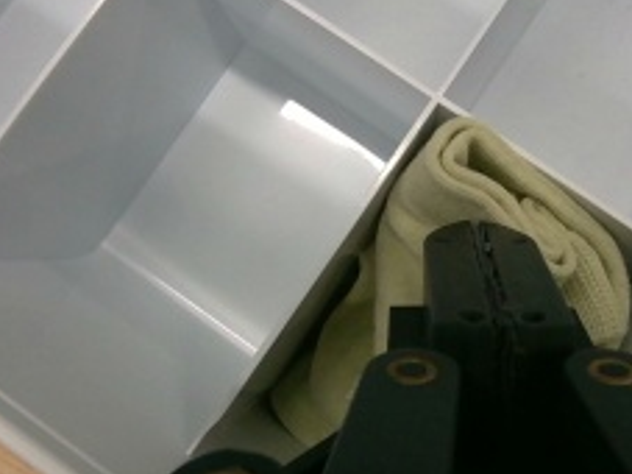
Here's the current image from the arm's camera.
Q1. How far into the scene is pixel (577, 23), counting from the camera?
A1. roughly 6.1 inches

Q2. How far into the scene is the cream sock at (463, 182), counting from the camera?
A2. roughly 3.5 inches

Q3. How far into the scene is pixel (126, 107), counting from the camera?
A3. roughly 5.7 inches

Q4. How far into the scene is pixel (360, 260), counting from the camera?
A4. roughly 4.8 inches

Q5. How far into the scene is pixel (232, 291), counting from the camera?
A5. roughly 6.5 inches

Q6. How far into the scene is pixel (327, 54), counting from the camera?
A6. roughly 4.9 inches

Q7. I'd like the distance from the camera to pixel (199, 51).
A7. roughly 6.1 inches

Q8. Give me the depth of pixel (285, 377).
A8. roughly 5.3 inches

